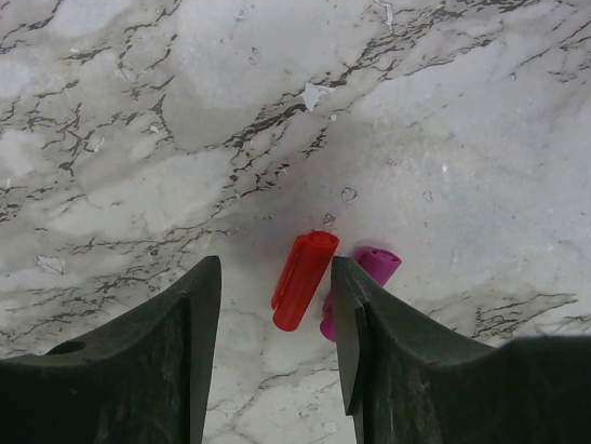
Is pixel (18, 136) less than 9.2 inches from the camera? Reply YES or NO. YES.
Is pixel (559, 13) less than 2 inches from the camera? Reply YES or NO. NO.
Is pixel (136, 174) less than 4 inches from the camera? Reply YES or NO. NO.
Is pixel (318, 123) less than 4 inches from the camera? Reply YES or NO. NO.
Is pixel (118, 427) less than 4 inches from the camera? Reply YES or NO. YES.
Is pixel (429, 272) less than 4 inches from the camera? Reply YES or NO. NO.
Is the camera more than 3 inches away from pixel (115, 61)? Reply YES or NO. YES.
